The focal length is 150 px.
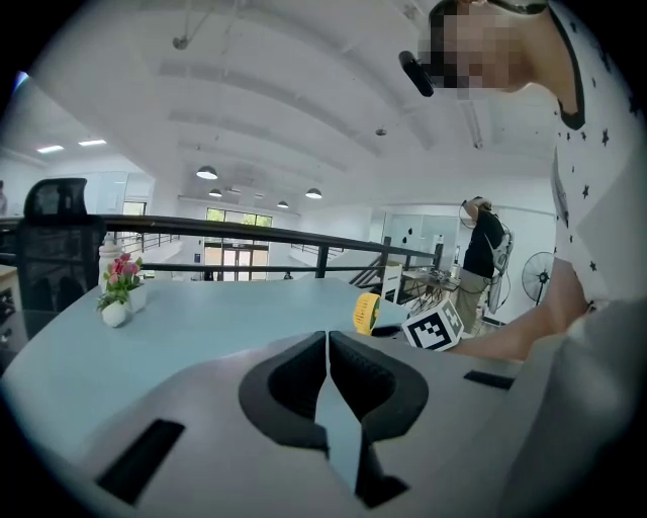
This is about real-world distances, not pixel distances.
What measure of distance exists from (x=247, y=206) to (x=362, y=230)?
4.859 meters

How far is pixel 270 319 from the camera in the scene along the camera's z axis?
427 millimetres

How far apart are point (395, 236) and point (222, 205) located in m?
6.954

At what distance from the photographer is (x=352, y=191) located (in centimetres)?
485.9

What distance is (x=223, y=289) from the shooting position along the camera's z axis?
54.5 cm

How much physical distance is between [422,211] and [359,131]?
127.11 inches

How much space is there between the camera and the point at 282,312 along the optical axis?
0.485 metres

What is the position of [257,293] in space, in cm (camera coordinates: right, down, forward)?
(-27.4, 15.4, 58.3)

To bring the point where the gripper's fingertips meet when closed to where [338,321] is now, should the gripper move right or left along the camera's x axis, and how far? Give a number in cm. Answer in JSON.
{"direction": "right", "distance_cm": 3.8}

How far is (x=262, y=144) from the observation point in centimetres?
343.1

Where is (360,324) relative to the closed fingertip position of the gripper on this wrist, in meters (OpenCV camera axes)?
(0.066, 0.086, 0.182)

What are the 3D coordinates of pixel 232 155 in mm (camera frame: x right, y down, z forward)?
(-2777, -3047, 3669)

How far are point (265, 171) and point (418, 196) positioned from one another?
4846mm

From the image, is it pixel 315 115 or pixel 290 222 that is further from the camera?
pixel 290 222

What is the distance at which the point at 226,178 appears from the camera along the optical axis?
4.768 meters

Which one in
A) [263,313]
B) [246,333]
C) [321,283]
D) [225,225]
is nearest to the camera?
[246,333]

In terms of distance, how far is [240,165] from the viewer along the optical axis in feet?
13.914

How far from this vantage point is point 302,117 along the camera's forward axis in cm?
264.0

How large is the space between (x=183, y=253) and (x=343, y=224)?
6669 mm

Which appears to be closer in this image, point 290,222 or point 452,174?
point 452,174

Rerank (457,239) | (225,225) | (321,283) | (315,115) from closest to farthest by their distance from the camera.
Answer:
(225,225) → (321,283) → (315,115) → (457,239)

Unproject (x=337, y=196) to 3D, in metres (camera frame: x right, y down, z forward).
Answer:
(0.473, -2.209, 5.402)

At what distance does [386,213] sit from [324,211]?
8.071ft

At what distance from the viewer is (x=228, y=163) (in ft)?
13.216

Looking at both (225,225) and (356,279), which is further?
(356,279)

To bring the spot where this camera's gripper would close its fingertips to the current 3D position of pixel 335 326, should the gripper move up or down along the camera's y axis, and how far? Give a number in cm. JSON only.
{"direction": "down", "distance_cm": 16.5}

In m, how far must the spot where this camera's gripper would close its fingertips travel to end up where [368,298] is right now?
0.207
